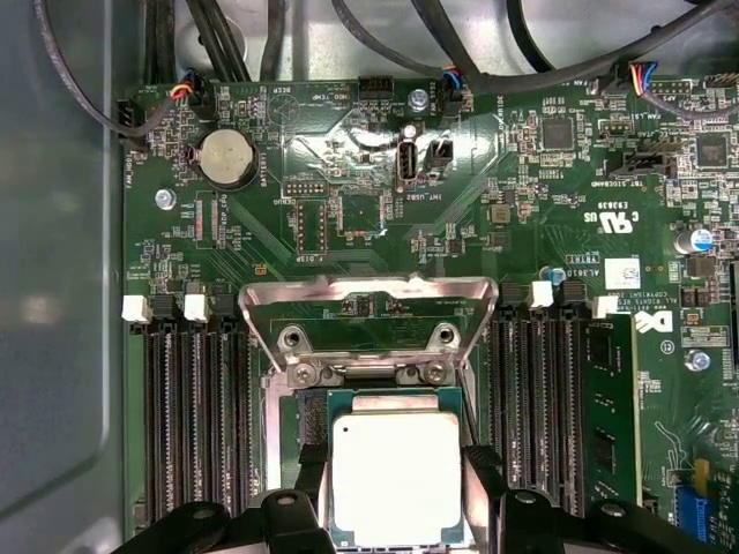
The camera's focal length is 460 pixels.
Input: Estimate the distance between the camera and pixel column 325, row 426. Measure in millimetres. Leave out the unit.
Output: 157
Input: Tell me the distance from the camera to pixel column 658, row 352. Measure in millimetres. Leave out the unit.
Output: 167
Input: How far from the camera would you say pixel column 527, row 293 is? Measure in millimetres. Leave out the unit.
Output: 155
Input: Depth estimate for pixel column 299, row 358, please. Measure in millimetres. Leave out the unit.
Output: 161
Input: Tell me how far it is between pixel column 707, row 484 and pixel column 661, row 387. Measure in millimetres. Leave out the unit.
Output: 34
Input: Taking depth into account, what's the distance between pixel column 325, row 426 and pixel column 658, row 352? Measure in millimetres. Leave out the unit.
Output: 125
Input: Which is nearer in depth, pixel column 23, row 21 or pixel column 661, row 387?
Output: pixel column 23, row 21
Input: Is the separation between pixel column 707, row 484 and the camera under 300 mm?
Output: yes
